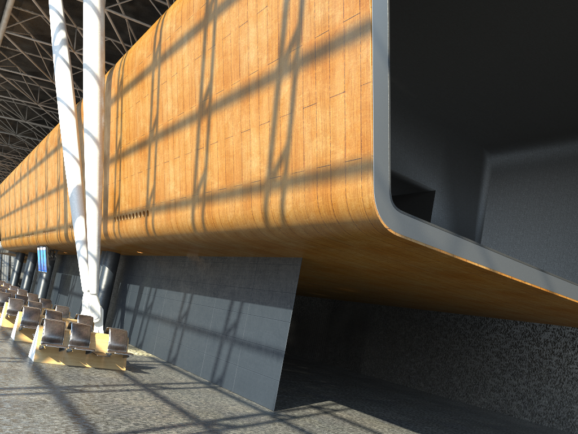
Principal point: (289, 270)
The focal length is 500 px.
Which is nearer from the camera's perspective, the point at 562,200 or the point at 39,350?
the point at 39,350

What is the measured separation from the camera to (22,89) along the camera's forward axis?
40.4m

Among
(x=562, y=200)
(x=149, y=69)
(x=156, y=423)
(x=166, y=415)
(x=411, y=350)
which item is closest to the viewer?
(x=156, y=423)

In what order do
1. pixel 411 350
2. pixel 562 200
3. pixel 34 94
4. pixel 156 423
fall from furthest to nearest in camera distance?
pixel 34 94 → pixel 411 350 → pixel 562 200 → pixel 156 423

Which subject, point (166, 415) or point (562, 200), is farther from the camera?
point (562, 200)

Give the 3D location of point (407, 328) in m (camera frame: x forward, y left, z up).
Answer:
(20.85, -4.95, -2.41)

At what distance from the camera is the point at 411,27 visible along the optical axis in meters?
10.6

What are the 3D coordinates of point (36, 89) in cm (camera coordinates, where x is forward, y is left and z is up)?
(4316, 2186, 1573)

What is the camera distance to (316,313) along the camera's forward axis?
25.8m

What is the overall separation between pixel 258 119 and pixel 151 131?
4748 mm

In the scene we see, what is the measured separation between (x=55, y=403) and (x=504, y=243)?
14261 millimetres

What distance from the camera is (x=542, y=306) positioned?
10.4 m

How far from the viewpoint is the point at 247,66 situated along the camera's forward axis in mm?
8044

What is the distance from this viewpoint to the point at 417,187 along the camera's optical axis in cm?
1573

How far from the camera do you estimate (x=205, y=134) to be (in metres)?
9.36

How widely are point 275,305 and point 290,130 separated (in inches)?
163

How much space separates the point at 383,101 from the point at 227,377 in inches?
287

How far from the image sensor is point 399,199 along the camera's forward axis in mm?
16780

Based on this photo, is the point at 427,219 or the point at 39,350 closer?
the point at 39,350

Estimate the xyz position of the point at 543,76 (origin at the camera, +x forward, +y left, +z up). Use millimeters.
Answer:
(11876, -6082, 4637)

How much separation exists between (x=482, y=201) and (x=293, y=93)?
12.0 meters

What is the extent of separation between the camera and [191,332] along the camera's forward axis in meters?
13.1

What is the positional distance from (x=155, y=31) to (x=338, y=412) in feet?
31.1
